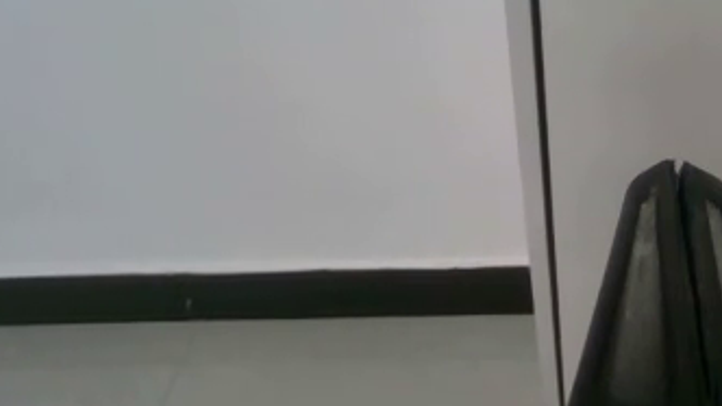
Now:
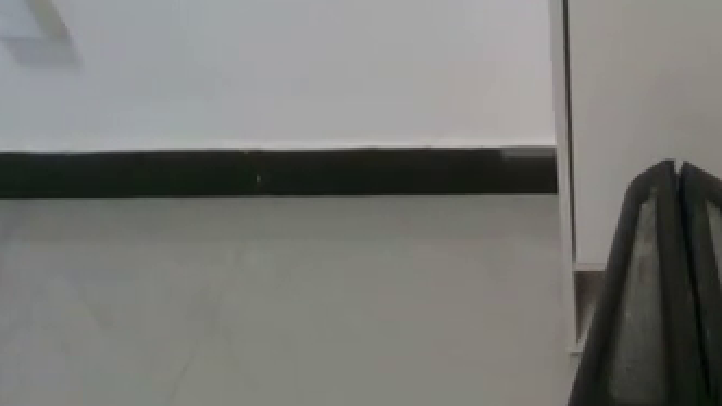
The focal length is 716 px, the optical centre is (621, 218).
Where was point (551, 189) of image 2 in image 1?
[539, 313]
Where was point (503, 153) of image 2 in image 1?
[480, 272]
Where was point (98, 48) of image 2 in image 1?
out of view
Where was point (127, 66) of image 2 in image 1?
[12, 184]
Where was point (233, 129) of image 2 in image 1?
[152, 250]
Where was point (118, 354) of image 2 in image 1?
out of view
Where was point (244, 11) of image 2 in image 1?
[151, 123]
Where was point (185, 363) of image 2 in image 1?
out of view
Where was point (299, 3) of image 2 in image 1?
[218, 113]
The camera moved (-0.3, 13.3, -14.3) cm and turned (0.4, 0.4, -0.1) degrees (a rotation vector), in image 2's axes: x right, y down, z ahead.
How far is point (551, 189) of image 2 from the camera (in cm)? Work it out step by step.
Match in image 1: (539, 313)
Lens distortion: small
Corrected for the turn = (539, 313) rotated by (-0.4, -0.4, 0.1) degrees = (534, 318)
Disparity in y = 318 - 189 = 129 px
Pixels from centre = 318 - 218 = 100 px
Depth = (focal length × move down - pixels from centre × move ahead) / disparity = (716 × 13.3 - 100 × (-14.3)) / 129 = (9522.8 - (-1430)) / 129 = 10952.8 / 129 = 84.9 cm
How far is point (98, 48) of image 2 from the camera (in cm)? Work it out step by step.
Match in image 1: out of view, so can't triangulate
Depth by eye ≈ 72.2 cm
